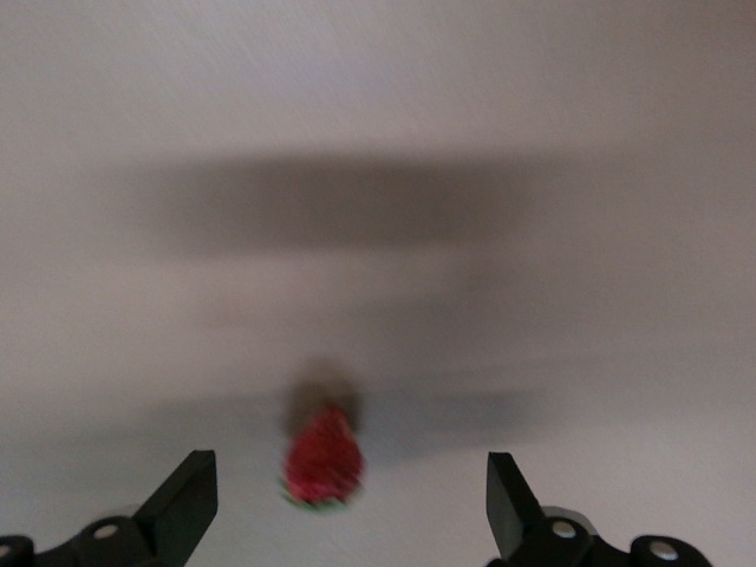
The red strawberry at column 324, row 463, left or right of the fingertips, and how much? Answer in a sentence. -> For the fingers to line up with the red strawberry at column 324, row 463, the hand should shift 0.011 meters to the left.
